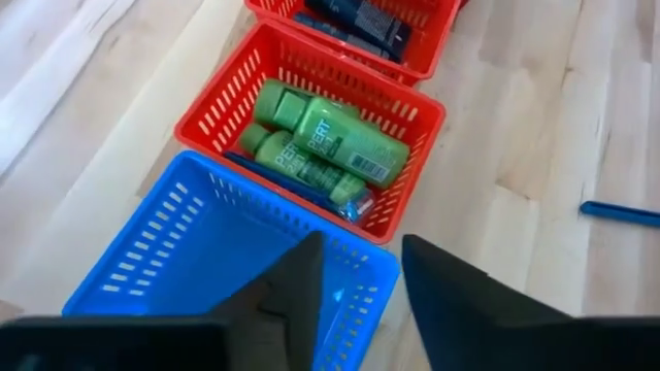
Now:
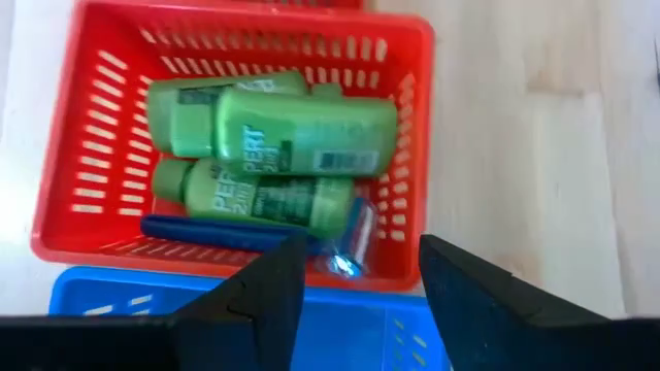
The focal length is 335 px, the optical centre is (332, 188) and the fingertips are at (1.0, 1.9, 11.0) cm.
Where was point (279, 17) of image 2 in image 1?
[364, 72]
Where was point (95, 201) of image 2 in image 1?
[208, 126]
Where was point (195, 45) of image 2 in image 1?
[305, 69]
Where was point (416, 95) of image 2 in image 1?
[423, 145]
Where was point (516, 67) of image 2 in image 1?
[493, 164]
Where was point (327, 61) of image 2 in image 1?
[378, 109]
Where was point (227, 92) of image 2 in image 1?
[317, 97]
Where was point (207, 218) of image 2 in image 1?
[268, 166]
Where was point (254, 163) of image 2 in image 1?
[315, 142]
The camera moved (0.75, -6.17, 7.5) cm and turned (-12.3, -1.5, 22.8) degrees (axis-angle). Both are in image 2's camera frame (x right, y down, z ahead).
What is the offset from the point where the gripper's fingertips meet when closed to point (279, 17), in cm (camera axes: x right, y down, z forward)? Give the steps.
Match in image 1: (364, 72)
Lens distortion: small
Without the rotation = (364, 72) rotated by (12.3, 1.5, -22.8) degrees = (309, -20)
Shift in y = -20 - 17 = -37 px
Pixels from centre = -20 - 188 = -208 px
Depth = (focal length * move down - pixels from centre * move ahead) / shift = (335 * (-6.17) - (-208) * 7.5) / (-37) = (-2066.95 - (-1560)) / (-37) = -506.95 / (-37) = 13.7 cm
Right of the camera = (x - centre x) * depth / focal length = (279 - 332) * 13.7 / 335 = -2.2 cm
Down from the camera = (y - centre y) * depth / focal length = (17 - 188) * 13.7 / 335 = -7.0 cm
Offset = (right, down, depth) - fingertips = (-2.2, -7.0, 13.7) - (1.0, 1.9, 11.0) = (-3.2, -8.9, 2.7) cm
Between the fingers? no
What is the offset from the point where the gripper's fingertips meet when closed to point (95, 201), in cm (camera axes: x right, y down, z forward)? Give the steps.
Match in image 1: (208, 126)
Lens distortion: small
Without the rotation = (208, 126) rotated by (12.3, 1.5, -22.8) degrees = (183, 105)
Shift in y = 105 - 201 = -96 px
Pixels from centre = 105 - 188 = -83 px
Depth = (focal length * move down - pixels from centre * move ahead) / shift = (335 * (-6.17) - (-83) * 7.5) / (-96) = (-2066.95 - (-622.5)) / (-96) = -1444.45 / (-96) = 15.0 cm
Right of the camera = (x - centre x) * depth / focal length = (95 - 332) * 15.0 / 335 = -10.6 cm
Down from the camera = (y - centre y) * depth / focal length = (201 - 188) * 15.0 / 335 = 0.6 cm
Offset = (right, down, depth) - fingertips = (-10.6, 0.6, 15.0) - (1.0, 1.9, 11.0) = (-11.6, -1.3, 4.0) cm
Between the fingers? no
